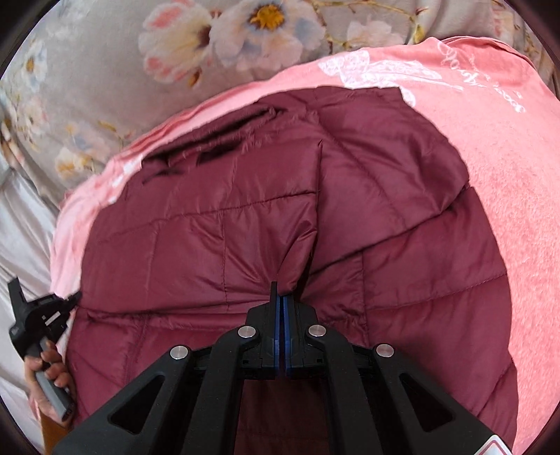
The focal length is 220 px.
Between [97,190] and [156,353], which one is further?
[97,190]

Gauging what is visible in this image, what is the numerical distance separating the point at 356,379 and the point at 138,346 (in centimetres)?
15.9

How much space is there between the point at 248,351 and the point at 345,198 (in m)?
0.095

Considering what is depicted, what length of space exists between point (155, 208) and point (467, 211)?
229 millimetres

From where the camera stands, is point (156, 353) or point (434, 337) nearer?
point (434, 337)

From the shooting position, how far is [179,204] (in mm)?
155

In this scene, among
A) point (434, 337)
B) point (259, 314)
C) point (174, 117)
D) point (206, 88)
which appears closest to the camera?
point (434, 337)

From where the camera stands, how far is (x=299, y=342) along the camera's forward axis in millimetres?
73

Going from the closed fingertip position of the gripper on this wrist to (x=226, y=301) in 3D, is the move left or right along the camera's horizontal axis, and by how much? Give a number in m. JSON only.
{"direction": "left", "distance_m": 0.032}

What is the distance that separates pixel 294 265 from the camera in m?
0.103

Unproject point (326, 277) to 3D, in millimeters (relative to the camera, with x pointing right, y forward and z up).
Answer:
(22, 103, -21)

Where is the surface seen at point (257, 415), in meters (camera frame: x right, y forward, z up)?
(-0.011, 0.072, -0.082)

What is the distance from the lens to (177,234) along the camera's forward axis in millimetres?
142

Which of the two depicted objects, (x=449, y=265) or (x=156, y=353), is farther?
(x=156, y=353)

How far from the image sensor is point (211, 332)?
4.59 inches

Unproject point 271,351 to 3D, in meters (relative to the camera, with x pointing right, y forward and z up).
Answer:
(-0.004, 0.069, -0.042)

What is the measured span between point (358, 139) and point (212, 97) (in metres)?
0.419

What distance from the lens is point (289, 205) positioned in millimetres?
115

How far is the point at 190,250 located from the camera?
13.2 centimetres

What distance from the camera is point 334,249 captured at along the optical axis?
0.357 feet

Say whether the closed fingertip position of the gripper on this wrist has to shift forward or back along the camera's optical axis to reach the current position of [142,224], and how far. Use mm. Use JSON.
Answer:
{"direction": "forward", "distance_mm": 38}

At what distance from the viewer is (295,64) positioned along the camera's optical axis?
0.361 metres

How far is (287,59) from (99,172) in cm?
65.7

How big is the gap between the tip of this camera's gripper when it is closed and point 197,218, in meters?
0.076

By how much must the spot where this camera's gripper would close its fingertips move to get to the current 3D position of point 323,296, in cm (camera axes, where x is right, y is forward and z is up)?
(1.9, -3.1, 0.7)

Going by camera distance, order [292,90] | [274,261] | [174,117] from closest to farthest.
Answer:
1. [274,261]
2. [292,90]
3. [174,117]

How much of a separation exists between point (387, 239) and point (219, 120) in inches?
10.85
